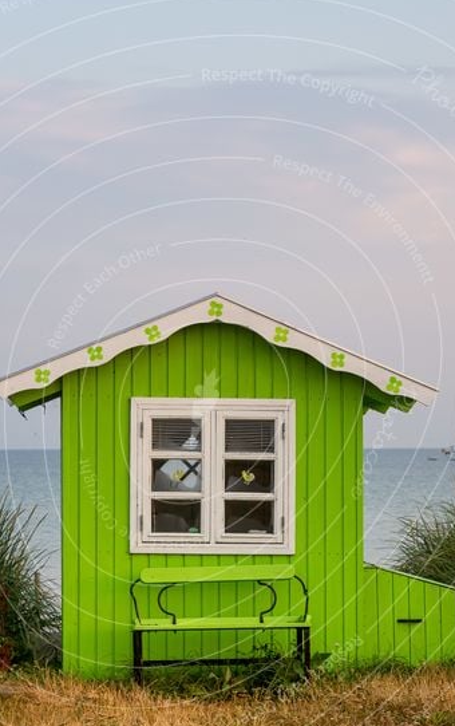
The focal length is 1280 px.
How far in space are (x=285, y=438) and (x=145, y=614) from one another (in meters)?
1.85

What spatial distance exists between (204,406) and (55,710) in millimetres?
2833

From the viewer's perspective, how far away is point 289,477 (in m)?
10.6

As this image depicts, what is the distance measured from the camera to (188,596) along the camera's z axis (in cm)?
1044

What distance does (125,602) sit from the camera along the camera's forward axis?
1041 cm

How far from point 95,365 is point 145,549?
5.14 feet

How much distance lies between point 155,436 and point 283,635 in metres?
1.96

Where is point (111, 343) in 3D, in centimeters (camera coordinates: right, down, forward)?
(-94, -16, 1037)

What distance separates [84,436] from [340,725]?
11.1ft

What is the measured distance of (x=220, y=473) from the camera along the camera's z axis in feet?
34.5

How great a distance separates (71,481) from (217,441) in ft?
4.10

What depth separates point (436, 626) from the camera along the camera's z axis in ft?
35.1

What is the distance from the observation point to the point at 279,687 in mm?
9599

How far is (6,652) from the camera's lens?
429 inches

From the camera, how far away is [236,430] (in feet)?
35.0

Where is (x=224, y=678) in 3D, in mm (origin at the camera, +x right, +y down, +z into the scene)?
(-25, 2457, 9866)

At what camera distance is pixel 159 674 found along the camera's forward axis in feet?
33.5

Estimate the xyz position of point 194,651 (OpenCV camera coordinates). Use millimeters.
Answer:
(-268, 2364, 10384)
